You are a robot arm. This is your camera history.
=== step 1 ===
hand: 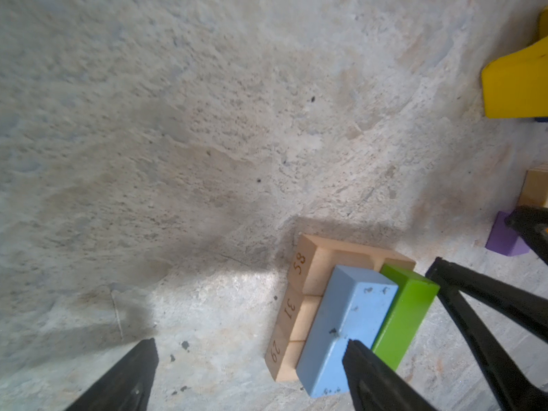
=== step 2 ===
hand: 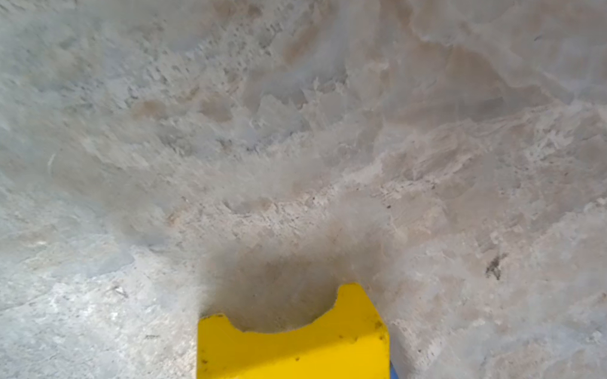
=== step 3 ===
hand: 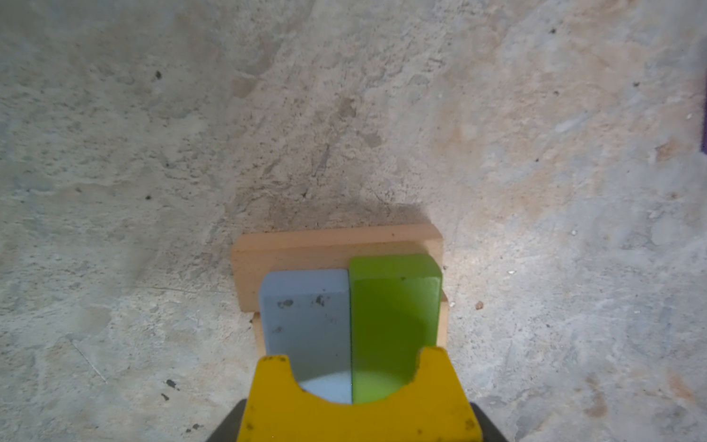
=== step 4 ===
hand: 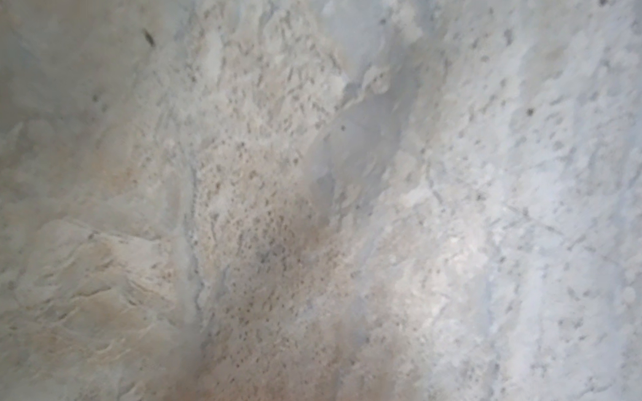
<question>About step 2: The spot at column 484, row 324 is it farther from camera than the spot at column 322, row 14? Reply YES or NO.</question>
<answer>YES.</answer>
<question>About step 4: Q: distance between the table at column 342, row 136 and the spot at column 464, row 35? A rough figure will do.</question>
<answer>3cm or so.</answer>
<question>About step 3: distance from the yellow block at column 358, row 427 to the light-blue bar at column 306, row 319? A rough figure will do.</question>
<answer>Straight line: 4cm.</answer>
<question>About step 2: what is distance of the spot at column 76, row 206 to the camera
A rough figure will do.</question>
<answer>12cm from the camera.</answer>
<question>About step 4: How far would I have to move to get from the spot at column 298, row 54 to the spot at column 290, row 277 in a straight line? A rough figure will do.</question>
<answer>Approximately 4cm.</answer>
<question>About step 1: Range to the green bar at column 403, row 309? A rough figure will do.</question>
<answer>That's 12cm.</answer>
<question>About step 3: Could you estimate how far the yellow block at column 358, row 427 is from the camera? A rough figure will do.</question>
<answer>About 7cm from the camera.</answer>
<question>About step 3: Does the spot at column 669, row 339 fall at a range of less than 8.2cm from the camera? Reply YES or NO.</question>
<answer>NO.</answer>
